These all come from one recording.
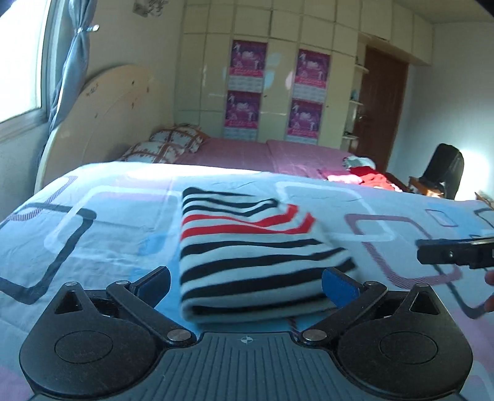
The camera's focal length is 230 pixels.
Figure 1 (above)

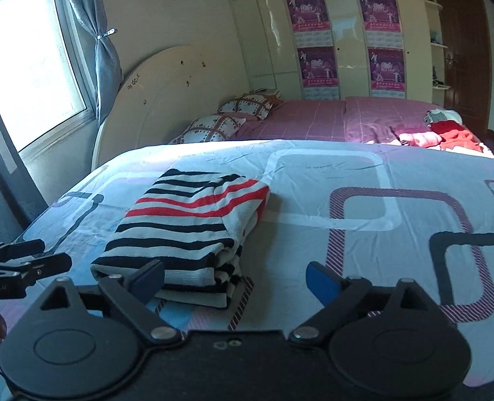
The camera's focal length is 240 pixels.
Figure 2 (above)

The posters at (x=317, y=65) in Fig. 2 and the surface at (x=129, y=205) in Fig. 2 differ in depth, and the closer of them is the surface at (x=129, y=205) in Fig. 2.
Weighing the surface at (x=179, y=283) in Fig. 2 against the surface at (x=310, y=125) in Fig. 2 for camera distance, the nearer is the surface at (x=179, y=283) in Fig. 2.
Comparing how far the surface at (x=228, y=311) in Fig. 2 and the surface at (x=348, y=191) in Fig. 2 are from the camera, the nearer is the surface at (x=228, y=311) in Fig. 2.
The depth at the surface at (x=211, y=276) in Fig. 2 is 0.23 m.
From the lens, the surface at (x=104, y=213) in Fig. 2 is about 0.49 m away.
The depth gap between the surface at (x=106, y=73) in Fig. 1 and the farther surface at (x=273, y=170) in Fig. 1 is 0.62 m.
